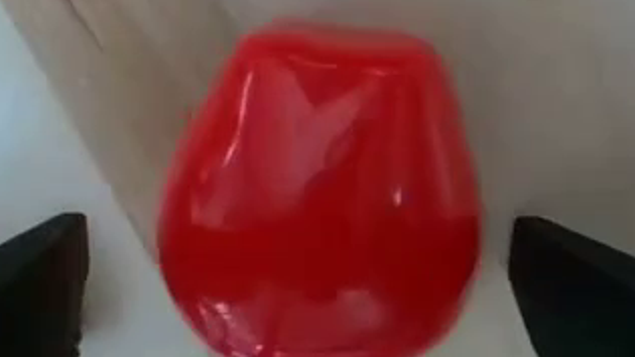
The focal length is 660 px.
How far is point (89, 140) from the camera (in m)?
0.127
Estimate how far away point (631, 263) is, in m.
0.086
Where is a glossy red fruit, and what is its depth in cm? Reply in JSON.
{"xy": [321, 198], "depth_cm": 9.5}
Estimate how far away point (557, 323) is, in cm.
9.3
